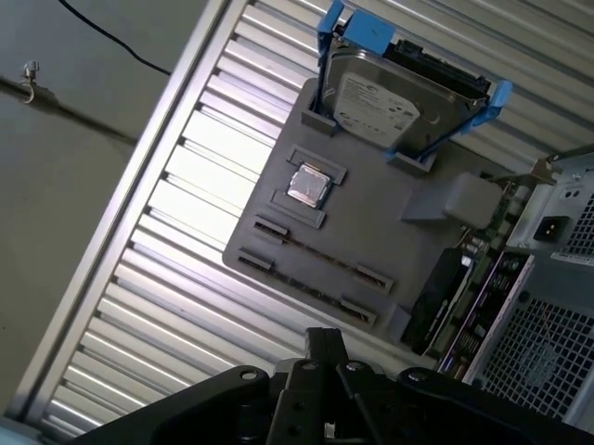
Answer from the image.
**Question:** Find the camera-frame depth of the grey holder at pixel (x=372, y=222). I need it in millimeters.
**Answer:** Looks like 360 mm.

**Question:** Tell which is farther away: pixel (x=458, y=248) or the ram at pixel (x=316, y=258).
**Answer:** The farther one is the ram at pixel (x=316, y=258).

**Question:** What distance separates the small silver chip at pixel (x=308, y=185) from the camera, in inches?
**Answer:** Maybe 13.7 in.

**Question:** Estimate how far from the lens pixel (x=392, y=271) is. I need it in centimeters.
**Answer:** It's about 36.0 cm away.

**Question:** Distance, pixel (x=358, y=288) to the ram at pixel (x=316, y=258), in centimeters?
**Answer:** The distance is about 5.1 cm.

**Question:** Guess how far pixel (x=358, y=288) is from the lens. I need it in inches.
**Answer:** Roughly 14.2 in.

